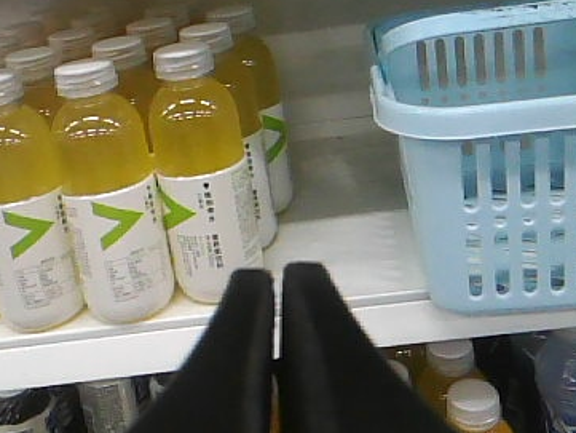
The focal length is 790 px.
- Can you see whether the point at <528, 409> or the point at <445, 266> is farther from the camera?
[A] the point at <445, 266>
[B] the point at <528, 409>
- B
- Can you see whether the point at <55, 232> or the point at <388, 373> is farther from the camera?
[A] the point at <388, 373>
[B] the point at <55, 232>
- B
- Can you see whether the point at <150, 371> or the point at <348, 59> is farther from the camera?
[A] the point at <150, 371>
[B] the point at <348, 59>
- B
